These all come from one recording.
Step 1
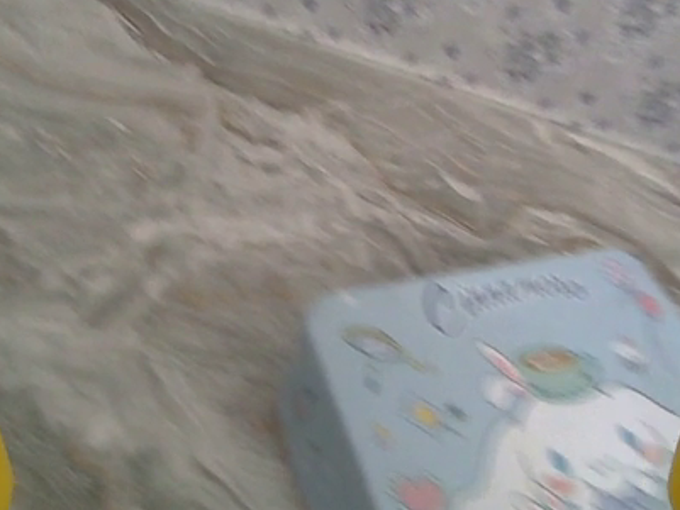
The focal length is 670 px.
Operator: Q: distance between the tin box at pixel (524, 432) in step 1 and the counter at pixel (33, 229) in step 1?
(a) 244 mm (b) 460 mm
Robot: a
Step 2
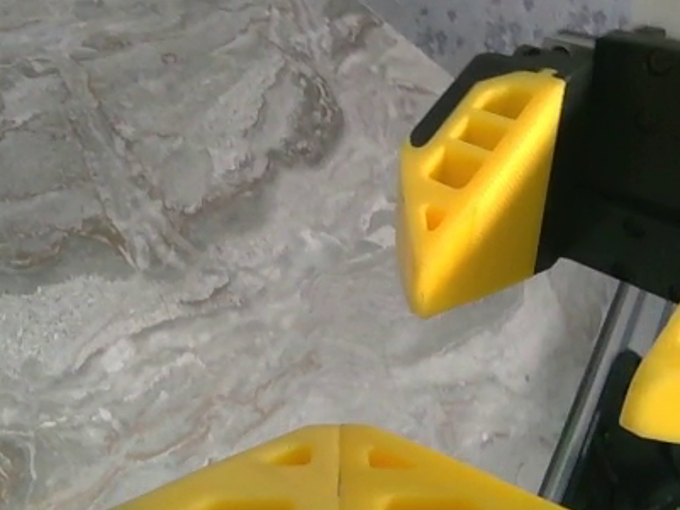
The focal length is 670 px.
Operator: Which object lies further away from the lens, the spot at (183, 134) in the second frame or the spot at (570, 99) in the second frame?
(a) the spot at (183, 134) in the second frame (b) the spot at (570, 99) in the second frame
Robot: a
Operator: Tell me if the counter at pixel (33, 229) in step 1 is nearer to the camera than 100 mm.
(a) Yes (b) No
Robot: b
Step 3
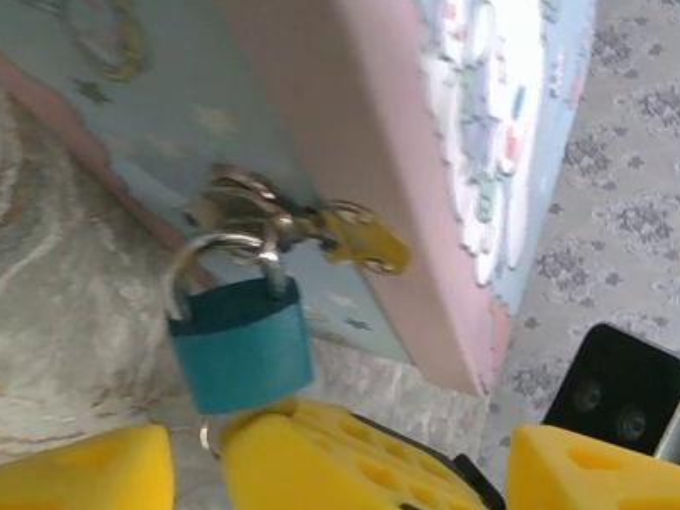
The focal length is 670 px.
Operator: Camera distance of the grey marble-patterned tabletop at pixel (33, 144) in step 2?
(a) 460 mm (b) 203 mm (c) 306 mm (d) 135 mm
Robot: a
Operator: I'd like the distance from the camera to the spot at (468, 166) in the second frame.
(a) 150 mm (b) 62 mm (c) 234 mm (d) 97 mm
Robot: a
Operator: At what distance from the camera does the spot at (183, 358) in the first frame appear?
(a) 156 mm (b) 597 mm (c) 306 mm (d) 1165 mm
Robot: c
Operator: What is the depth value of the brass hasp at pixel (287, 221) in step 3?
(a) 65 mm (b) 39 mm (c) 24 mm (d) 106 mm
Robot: d
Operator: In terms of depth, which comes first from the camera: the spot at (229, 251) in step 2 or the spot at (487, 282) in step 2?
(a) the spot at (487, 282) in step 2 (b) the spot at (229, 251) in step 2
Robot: a
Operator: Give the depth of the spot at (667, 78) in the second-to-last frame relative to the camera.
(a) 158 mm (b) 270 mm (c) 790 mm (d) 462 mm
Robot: a
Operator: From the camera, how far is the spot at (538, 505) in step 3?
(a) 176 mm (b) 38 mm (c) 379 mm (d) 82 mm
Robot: d
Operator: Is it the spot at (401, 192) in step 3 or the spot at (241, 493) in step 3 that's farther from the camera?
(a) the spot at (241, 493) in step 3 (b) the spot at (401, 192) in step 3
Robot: a
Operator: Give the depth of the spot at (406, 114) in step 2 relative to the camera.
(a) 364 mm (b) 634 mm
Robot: b
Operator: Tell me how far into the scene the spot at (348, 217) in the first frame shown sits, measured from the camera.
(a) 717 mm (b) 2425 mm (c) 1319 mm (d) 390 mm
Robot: d
